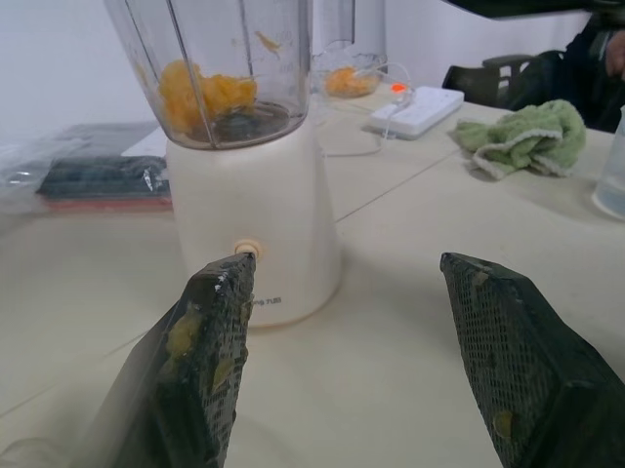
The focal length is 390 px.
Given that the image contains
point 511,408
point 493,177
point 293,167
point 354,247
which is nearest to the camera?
point 511,408

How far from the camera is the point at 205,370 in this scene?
6.2cm

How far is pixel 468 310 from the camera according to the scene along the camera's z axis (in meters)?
0.088

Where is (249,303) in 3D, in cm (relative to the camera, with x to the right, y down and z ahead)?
(-1.5, 1.7, 9.5)

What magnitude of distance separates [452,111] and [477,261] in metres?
0.623

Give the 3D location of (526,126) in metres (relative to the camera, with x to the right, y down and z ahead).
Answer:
(0.265, -0.133, 0.469)

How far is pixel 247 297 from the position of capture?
0.094 metres

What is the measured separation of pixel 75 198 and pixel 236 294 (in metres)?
0.486

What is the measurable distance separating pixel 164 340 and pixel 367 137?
0.567 meters

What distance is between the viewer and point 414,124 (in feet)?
1.847

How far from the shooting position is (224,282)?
7.5 centimetres

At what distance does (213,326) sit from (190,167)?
19.8cm

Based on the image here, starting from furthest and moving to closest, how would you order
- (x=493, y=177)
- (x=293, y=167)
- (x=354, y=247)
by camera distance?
(x=493, y=177) > (x=354, y=247) > (x=293, y=167)

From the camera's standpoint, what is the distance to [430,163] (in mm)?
514

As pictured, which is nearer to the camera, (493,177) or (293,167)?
(293,167)

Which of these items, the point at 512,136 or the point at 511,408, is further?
the point at 512,136

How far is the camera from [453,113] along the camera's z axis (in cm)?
63.9

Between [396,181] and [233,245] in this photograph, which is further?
[396,181]

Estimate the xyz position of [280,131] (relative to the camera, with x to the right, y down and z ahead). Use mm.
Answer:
(-19, -66, 248)

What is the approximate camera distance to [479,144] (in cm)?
50.5

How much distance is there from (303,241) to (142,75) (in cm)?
14.6

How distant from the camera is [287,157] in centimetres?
25.2
